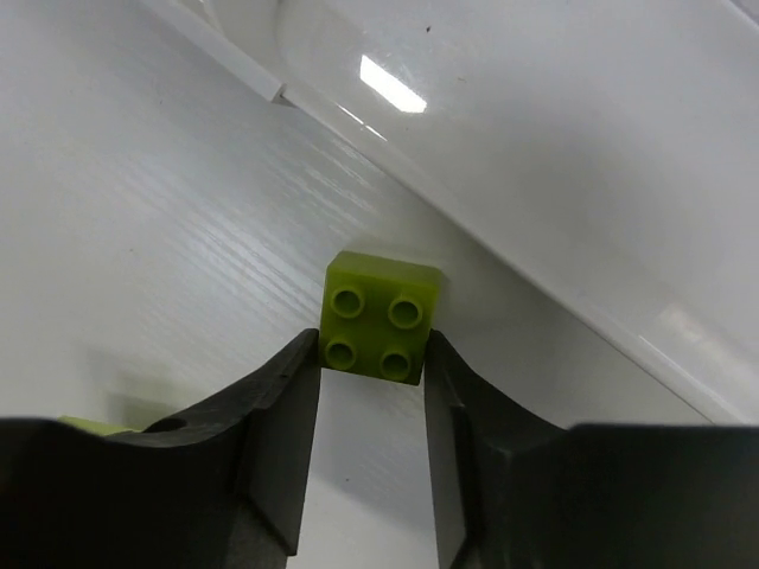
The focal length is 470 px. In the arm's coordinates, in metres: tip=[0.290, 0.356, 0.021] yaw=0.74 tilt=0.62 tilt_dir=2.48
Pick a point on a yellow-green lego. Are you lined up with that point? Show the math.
Yellow-green lego: pixel (377, 307)
Going straight down, the gripper lands at: (371, 340)
Gap right in the image ≈ 0.005 m
Gap up in the image ≈ 0.017 m
Image right, in the arm's axes = (cos(yaw), sin(yaw)) = (cos(0.74), sin(0.74)) = (0.738, 0.674)
Image up, in the arm's axes = (-sin(yaw), cos(yaw)) = (-0.674, 0.738)
Move = gap right · image right + gap up · image up = 0.005 · (0.738, 0.674) + 0.017 · (-0.674, 0.738) = (-0.008, 0.016) m
Goal = tip + move = (0.290, 0.356) + (-0.008, 0.016) = (0.282, 0.372) m
Length of the move = √((-0.008)² + 0.016²) = 0.018 m
Lined up (within 0.02 m)? 0.018 < 0.02, so yes
